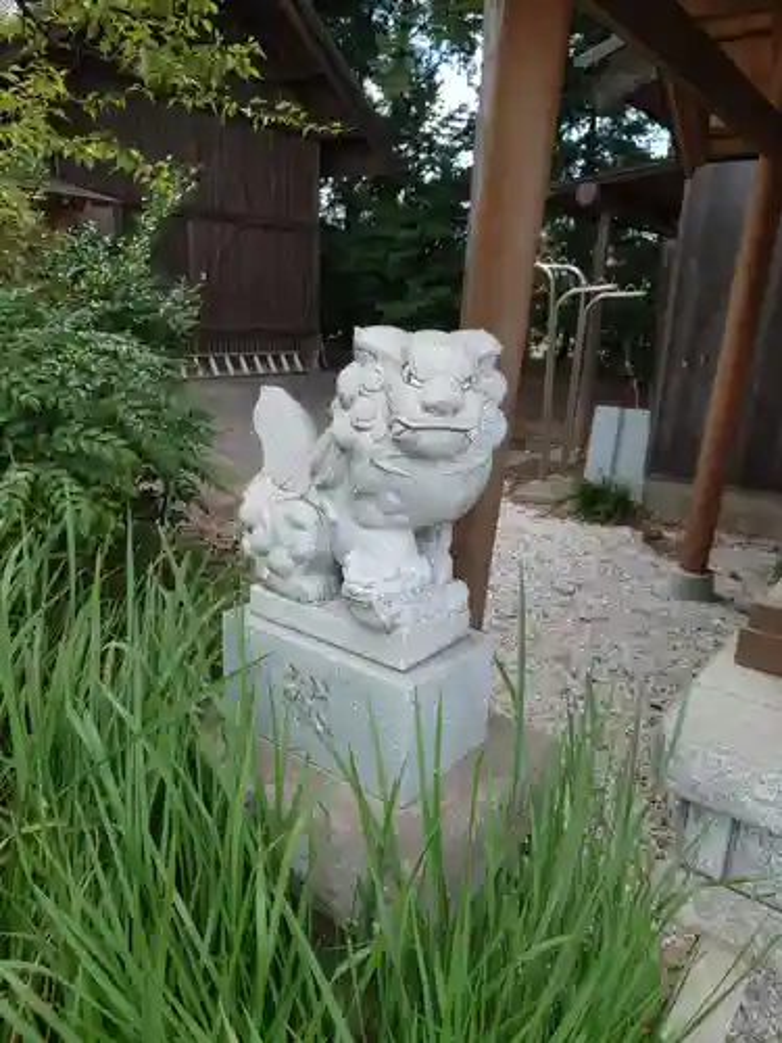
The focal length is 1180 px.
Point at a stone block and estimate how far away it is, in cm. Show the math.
Pixel: (459, 814)
Edges: (305, 837), (539, 774)
Span in the image = √((539 - 305)² + (837 - 774)²) = 242 px
Actual span ≈ 44.3 cm
Depth = focal length · actual span / span in the image = 1180 · 44.3 / 242 = 216.0 cm
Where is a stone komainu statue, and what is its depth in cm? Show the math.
Pixel: (378, 474)
Edges: (301, 599), (466, 330)
Span in the image = √((466 - 301)² + (599 - 330)²) = 316 px
Actual span ≈ 58.1 cm
Depth = focal length · actual span / span in the image = 1180 · 58.1 / 316 = 217.0 cm
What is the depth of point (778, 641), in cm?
252.0
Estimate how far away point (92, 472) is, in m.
2.596
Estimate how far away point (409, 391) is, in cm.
212.1
